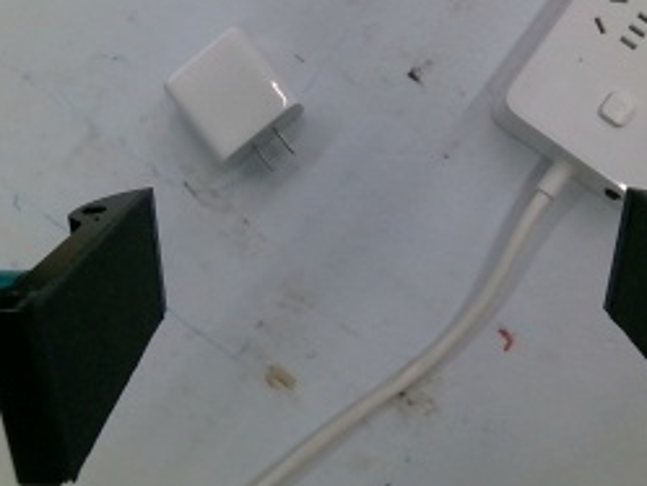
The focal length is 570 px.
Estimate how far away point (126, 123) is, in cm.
28.9
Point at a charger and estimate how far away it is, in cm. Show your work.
Position in the image: (235, 97)
Edge pixels: (198, 52), (263, 139)
Size in pixels = sqrt((263 - 198)**2 + (139 - 52)**2) = 109 px
Physical size ~ 5.1 cm
Distance = focal length * physical size / size in pixels = 570 * 5.1 / 109 = 26.7 cm
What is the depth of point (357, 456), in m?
0.275
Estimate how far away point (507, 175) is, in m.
0.273
